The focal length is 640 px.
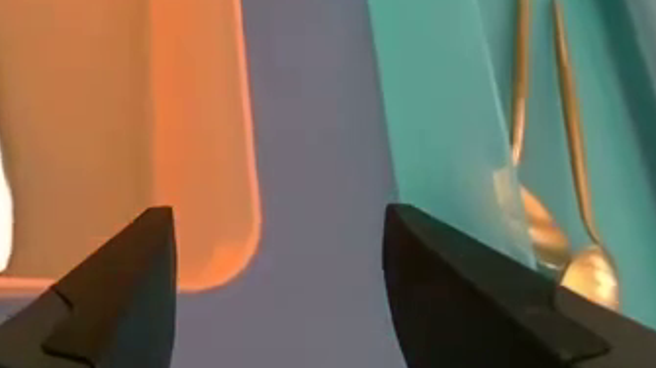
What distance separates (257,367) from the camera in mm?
226

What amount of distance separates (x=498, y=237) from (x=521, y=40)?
0.150 metres

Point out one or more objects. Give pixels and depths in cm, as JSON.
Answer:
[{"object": "orange tray", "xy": [85, 40], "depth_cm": 22.4}, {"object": "green tray", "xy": [604, 79], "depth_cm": 38.5}]

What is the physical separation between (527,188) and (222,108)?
0.189 m

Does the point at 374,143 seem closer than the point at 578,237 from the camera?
Yes

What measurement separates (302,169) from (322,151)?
1.3 cm

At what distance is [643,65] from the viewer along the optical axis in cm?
38.5

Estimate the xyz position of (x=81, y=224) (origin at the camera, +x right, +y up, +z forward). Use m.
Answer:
(-0.083, -0.014, 0.204)

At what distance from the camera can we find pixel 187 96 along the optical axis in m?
0.206

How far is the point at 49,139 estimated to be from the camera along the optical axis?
20.6cm

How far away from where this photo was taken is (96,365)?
0.059 metres

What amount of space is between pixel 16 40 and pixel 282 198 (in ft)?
0.385

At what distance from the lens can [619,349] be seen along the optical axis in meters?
0.068

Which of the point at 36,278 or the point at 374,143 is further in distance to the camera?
the point at 374,143

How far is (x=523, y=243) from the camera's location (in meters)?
0.236

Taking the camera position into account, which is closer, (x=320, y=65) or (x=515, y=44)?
(x=320, y=65)

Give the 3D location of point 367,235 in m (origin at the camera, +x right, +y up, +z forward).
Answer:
(0.015, -0.021, 0.269)

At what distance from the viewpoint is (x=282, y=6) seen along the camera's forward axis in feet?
0.928
